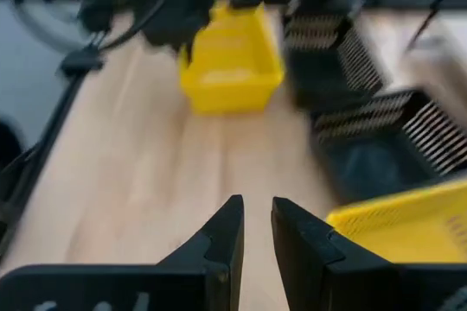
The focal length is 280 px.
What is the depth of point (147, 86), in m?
0.388
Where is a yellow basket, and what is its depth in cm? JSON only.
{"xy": [225, 80], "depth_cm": 31.3}
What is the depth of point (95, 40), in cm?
44.3
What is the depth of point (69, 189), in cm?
29.8
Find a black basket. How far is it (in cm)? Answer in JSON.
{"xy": [390, 142], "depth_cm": 34.0}
